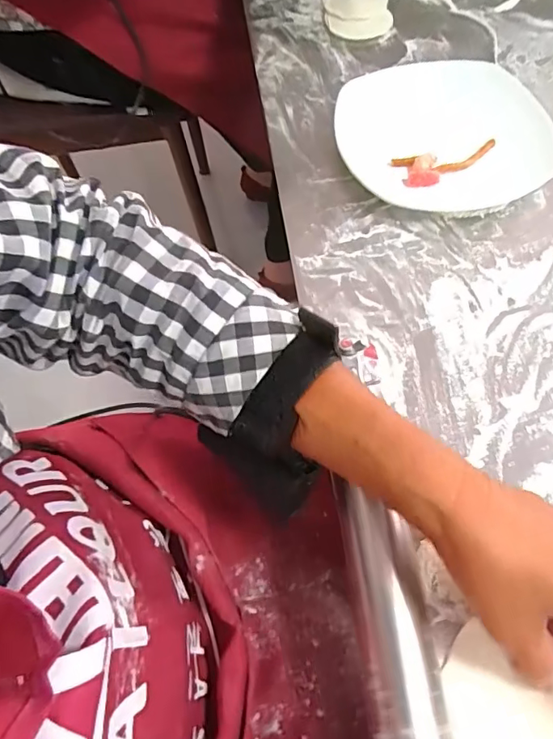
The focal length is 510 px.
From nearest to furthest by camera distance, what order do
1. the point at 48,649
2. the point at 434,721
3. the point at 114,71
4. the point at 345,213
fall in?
1. the point at 48,649
2. the point at 434,721
3. the point at 345,213
4. the point at 114,71

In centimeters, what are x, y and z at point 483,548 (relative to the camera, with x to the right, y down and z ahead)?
(8.5, 7.3, 19.6)

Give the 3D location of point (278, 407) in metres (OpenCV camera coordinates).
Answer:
(0.003, 0.018, 0.228)

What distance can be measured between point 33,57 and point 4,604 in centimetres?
76.1

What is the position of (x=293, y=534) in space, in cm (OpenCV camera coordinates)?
(1.6, 12.2, 37.1)

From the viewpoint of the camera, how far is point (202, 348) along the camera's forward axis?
0.234 m

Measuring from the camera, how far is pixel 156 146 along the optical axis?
845mm

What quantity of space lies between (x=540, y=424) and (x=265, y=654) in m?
0.227

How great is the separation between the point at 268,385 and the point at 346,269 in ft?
0.620

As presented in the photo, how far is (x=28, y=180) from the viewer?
229 millimetres

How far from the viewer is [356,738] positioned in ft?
0.969

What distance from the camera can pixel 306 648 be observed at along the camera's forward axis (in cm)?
31.5

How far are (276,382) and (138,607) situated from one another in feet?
0.428

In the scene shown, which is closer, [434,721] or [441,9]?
[434,721]

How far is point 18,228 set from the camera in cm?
21.1

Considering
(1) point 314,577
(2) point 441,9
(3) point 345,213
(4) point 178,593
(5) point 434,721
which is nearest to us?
(5) point 434,721

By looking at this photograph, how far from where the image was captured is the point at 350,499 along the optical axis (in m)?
0.264

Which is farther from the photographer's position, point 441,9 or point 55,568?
point 441,9

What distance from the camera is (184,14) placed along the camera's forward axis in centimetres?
71.2

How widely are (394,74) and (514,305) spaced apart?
0.847ft

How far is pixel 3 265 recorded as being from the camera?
8.01 inches

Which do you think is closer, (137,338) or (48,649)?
(48,649)

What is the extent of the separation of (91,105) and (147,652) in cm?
78.6
